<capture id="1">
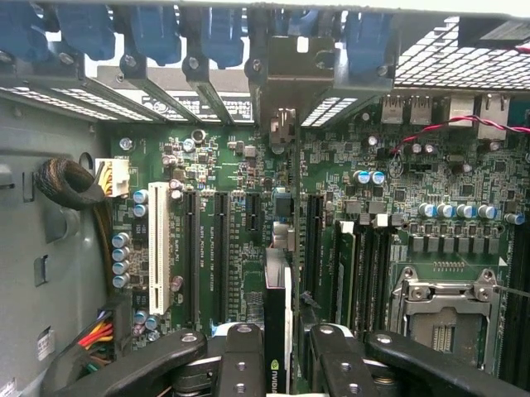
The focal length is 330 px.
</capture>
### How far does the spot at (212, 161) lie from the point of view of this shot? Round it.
22 centimetres

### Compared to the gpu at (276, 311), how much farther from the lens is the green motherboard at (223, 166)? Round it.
10 centimetres

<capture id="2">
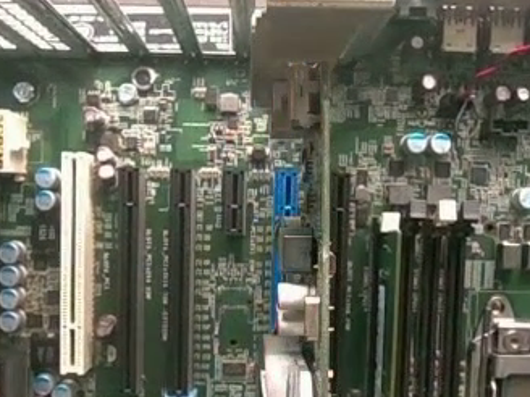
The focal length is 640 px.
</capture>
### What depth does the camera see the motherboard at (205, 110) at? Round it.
26 centimetres

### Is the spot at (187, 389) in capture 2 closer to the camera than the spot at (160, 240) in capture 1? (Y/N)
N

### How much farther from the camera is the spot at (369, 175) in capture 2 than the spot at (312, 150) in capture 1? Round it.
4 centimetres

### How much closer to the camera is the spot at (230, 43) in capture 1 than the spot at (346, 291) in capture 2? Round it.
16 centimetres

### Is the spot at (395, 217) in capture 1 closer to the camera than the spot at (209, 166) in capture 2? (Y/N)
Y

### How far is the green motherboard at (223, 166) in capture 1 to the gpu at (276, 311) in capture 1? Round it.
12 centimetres

